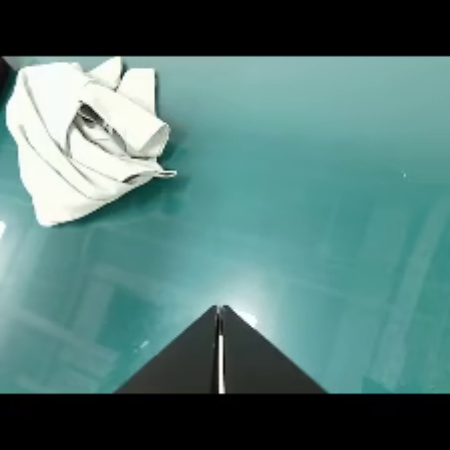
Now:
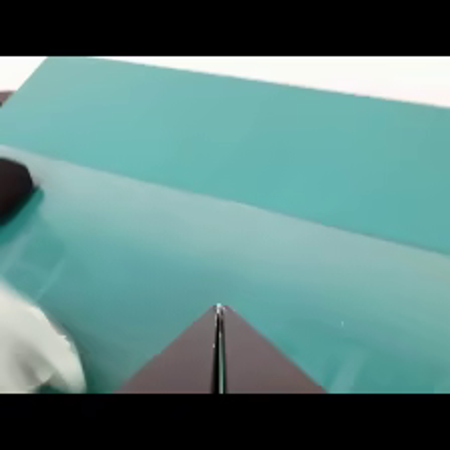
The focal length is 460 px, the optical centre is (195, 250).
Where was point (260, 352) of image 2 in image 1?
on the gripper
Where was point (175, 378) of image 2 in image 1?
on the gripper
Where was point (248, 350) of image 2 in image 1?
on the gripper
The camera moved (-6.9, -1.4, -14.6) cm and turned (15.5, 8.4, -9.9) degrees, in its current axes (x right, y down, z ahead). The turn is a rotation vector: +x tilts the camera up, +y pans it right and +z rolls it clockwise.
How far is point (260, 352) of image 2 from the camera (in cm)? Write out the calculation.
Same point in image 1: it moves with the camera, so can't triangulate
Estimated depth ≈ 12.9 cm
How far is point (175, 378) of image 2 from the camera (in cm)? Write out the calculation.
Same point in image 1: it moves with the camera, so can't triangulate
Estimated depth ≈ 11.0 cm
